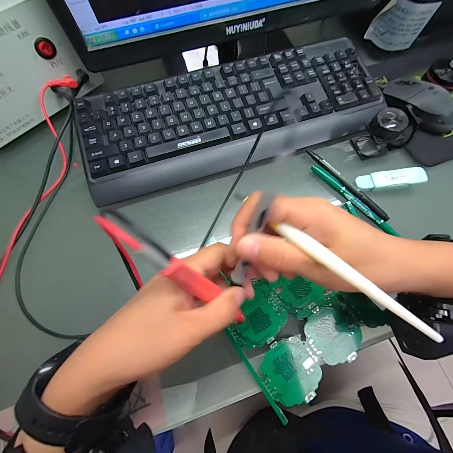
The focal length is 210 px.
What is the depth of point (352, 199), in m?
0.272
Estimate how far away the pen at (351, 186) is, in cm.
28.2
